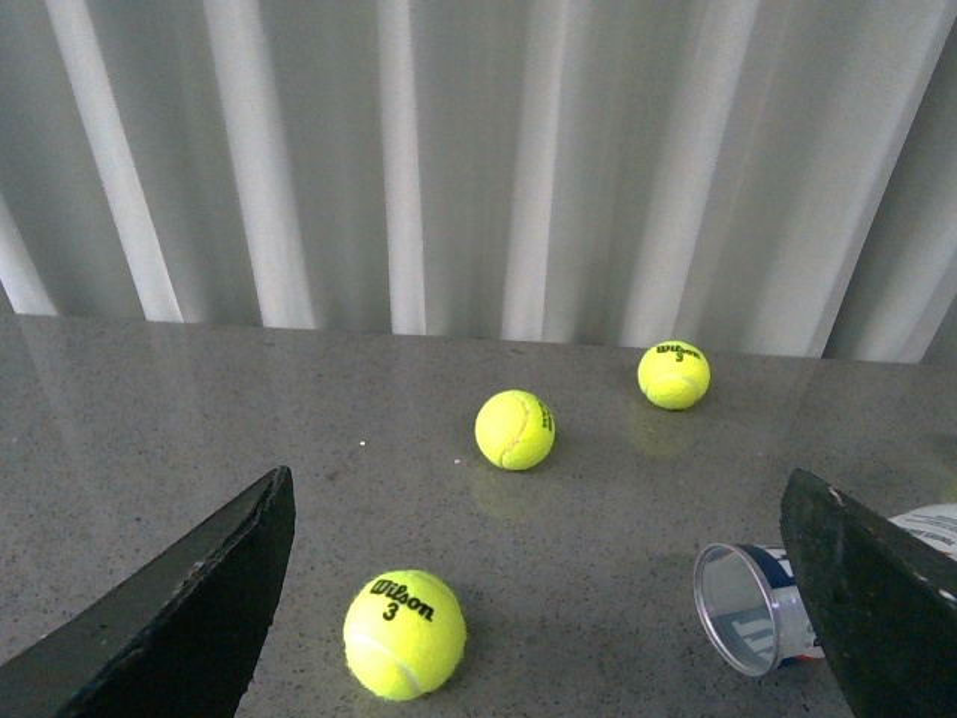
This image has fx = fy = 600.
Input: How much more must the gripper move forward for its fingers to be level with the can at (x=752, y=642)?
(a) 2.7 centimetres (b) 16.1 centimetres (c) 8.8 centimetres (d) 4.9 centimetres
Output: (b)
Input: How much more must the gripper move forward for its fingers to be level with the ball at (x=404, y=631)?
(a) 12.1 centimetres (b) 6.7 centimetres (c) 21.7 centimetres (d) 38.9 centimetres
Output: (a)
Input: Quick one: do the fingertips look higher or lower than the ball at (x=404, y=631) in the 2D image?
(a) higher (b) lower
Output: (a)
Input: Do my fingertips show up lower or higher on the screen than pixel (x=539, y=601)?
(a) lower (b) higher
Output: (b)
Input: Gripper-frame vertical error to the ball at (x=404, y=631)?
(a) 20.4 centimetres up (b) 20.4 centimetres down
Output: (b)
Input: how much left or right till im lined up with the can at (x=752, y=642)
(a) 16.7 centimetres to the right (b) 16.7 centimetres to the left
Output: (a)
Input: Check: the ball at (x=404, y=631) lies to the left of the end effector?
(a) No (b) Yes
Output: (b)
